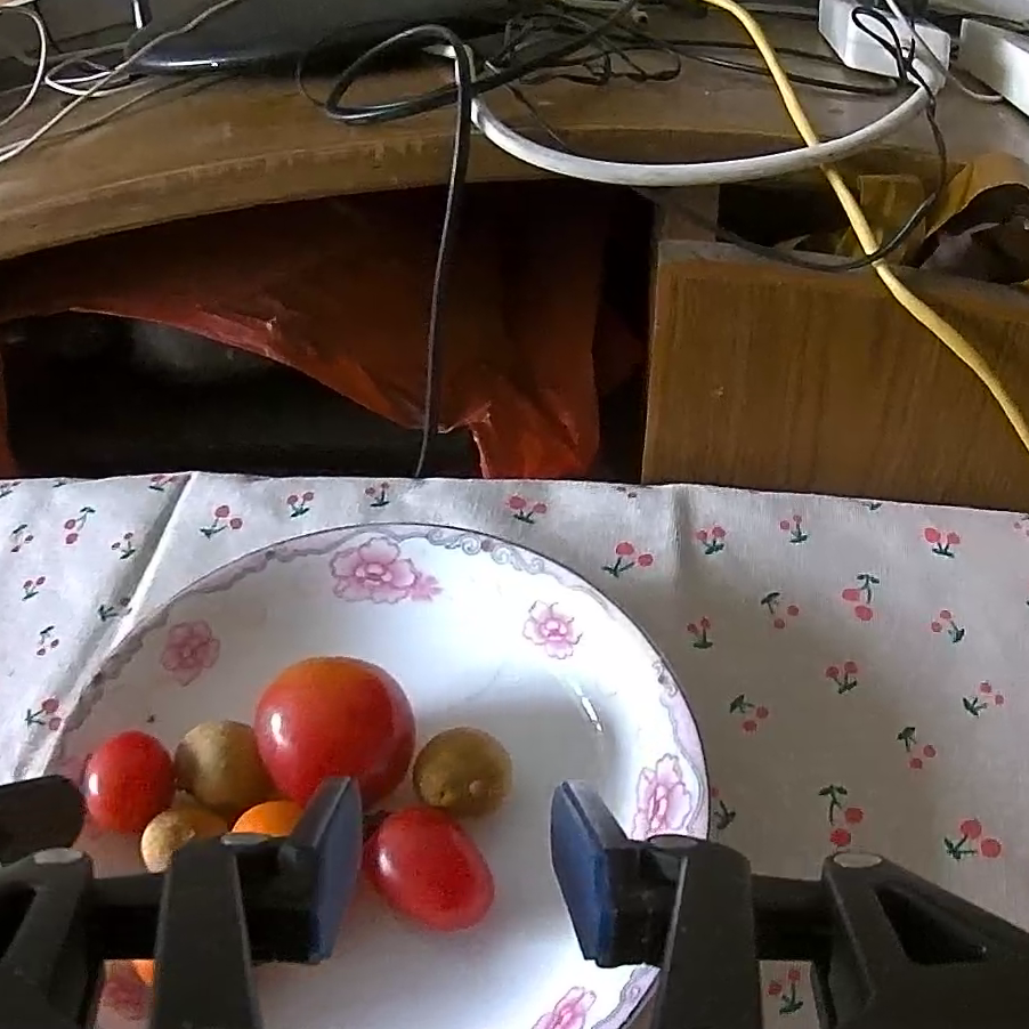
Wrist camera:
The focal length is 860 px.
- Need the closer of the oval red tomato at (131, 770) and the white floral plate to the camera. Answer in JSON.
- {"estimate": "oval red tomato"}
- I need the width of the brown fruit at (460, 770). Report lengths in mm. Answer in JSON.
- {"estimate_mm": 25}
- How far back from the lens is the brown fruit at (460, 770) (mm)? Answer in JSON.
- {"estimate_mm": 212}
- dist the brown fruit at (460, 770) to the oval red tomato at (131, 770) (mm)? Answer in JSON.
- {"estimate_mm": 89}
